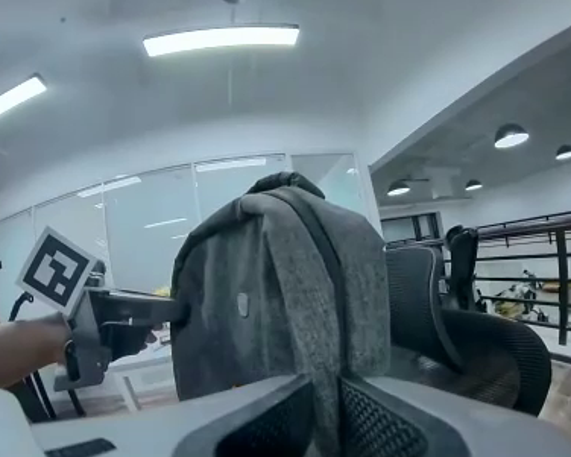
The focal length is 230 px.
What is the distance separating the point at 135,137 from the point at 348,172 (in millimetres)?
2827

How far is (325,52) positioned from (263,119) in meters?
1.201

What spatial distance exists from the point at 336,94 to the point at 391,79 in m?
0.960

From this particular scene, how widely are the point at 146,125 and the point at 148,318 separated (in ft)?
10.793

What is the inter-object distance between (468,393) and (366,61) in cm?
358.6

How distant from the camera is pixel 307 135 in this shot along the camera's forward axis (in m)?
3.008

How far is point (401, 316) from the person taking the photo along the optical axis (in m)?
0.298

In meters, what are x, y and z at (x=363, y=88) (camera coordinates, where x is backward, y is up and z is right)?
(-2.900, 1.981, 1.005)

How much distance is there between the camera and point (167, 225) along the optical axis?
2.562 m

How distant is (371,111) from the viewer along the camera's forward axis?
9.373ft

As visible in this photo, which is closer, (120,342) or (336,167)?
(120,342)

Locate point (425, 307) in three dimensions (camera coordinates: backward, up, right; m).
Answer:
(-0.228, -0.091, 0.165)

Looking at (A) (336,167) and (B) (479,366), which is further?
(A) (336,167)

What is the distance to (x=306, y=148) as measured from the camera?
297.5cm

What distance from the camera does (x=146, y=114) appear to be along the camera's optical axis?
9.034ft

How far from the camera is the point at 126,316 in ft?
0.759

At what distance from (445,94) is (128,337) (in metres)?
2.541

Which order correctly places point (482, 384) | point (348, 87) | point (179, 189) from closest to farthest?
point (482, 384), point (179, 189), point (348, 87)

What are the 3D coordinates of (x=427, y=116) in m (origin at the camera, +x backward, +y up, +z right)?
(-1.940, 1.173, 1.345)

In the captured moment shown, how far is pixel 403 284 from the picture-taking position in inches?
11.86

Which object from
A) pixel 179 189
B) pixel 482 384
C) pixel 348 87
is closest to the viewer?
pixel 482 384

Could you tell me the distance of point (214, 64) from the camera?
2.796m

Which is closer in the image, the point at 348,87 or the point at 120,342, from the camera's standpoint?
the point at 120,342
